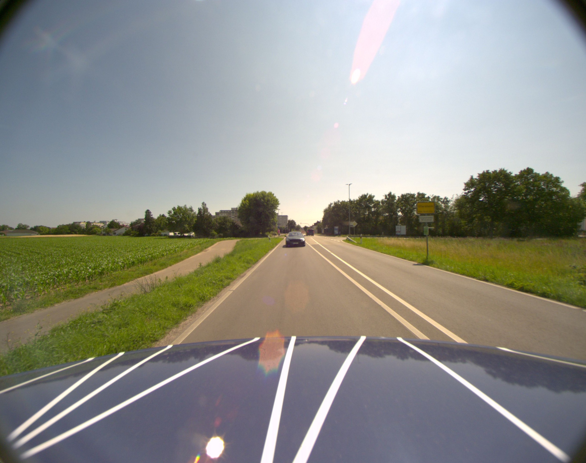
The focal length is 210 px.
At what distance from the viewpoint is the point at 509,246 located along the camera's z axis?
77.7ft

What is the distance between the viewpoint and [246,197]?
6294cm

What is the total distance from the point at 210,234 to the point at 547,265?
3062 inches

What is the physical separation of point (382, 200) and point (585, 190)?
3742 cm

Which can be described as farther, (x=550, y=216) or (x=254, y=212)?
(x=254, y=212)

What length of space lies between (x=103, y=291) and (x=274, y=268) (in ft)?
22.8

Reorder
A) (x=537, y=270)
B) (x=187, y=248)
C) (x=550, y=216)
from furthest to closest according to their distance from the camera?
(x=550, y=216) > (x=187, y=248) > (x=537, y=270)

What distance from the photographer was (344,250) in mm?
17126

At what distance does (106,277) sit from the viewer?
9782 millimetres

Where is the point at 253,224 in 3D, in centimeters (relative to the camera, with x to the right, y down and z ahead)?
(-1241, -274, 6281)

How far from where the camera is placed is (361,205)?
58.3m

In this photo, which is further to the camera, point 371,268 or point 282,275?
point 371,268

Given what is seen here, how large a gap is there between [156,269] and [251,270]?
23.0 feet

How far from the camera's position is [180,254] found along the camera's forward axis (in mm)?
17133

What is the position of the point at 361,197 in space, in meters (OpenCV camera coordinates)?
(19.78, -10.72, 60.21)

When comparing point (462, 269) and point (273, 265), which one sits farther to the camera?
point (273, 265)

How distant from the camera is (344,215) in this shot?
59.5 metres

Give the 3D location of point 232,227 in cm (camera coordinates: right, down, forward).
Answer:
(-1995, -209, 6609)

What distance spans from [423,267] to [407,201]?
57.7m

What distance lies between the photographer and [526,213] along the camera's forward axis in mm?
41667

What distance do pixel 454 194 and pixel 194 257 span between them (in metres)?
67.7

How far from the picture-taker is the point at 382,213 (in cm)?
5650

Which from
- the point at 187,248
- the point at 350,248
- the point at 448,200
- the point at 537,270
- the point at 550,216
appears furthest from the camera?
the point at 448,200
